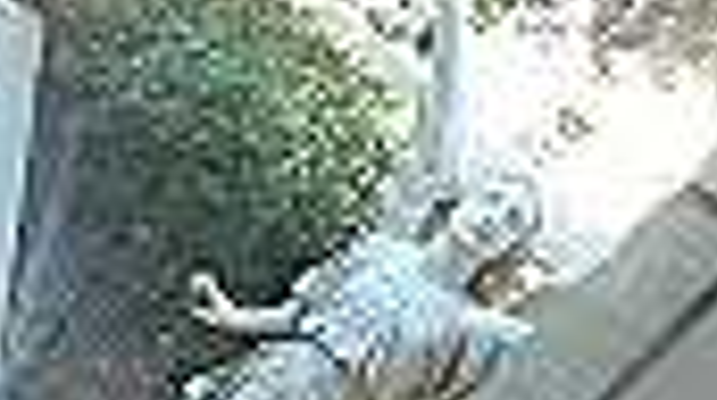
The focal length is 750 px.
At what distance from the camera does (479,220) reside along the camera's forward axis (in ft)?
3.463

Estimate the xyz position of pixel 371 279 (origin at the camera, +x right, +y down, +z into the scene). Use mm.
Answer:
(15, 110, 1061)

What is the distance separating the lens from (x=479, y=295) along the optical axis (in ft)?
3.459

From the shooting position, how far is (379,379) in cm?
102.1

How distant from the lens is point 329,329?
1.043 metres

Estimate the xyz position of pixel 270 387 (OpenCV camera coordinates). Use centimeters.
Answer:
(-12.3, 26.3, 104.2)

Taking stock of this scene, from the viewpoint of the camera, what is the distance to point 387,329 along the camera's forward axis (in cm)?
103.0

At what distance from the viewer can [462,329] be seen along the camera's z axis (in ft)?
3.399

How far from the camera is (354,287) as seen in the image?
1063 mm

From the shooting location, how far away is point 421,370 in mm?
1023

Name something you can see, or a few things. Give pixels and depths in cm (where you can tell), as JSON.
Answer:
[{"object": "green bush", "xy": [212, 120]}, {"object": "winged statue", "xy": [312, 387], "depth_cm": 102.9}]
